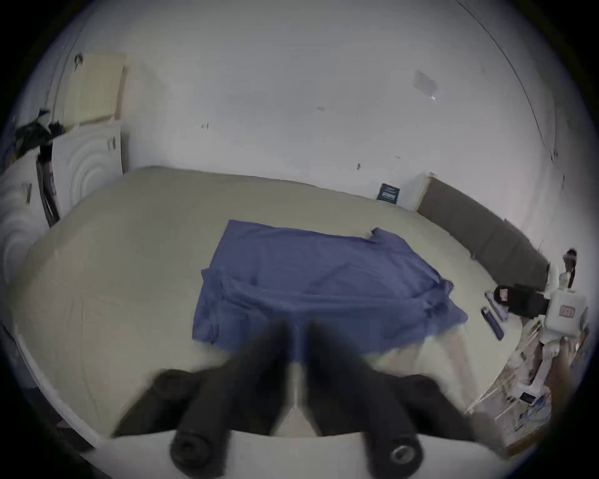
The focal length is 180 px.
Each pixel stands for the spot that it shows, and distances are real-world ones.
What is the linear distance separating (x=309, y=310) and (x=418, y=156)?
134.6 centimetres

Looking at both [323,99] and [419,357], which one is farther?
[323,99]

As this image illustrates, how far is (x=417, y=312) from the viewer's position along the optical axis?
1.096 ft

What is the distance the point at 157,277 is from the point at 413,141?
4.939 ft

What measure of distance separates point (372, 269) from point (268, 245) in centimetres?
27.8

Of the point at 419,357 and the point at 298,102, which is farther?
the point at 298,102

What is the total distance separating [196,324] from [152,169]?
1.093 meters

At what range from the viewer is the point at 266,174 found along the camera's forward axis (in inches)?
39.78

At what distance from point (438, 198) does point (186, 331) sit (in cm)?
144.4

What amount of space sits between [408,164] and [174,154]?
160.0 cm

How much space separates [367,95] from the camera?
792mm

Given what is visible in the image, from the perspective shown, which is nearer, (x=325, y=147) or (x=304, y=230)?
(x=304, y=230)

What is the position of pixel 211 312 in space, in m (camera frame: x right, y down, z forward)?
(-0.147, 0.120, 0.257)

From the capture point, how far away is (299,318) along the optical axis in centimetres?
28.2

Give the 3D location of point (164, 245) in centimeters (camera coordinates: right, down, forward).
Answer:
(-32.9, 1.3, 35.0)

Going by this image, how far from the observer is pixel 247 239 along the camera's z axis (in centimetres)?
43.2

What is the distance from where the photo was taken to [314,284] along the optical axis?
360 millimetres

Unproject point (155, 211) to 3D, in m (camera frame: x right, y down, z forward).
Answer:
(-0.470, -0.094, 0.449)

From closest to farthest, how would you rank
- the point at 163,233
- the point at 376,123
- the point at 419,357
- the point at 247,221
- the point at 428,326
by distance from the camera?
the point at 419,357 < the point at 428,326 < the point at 163,233 < the point at 247,221 < the point at 376,123

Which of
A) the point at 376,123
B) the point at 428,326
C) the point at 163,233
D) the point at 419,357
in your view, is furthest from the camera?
the point at 376,123

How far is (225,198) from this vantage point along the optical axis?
24.68 inches

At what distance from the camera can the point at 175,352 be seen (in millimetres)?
183

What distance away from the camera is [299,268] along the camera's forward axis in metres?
0.387
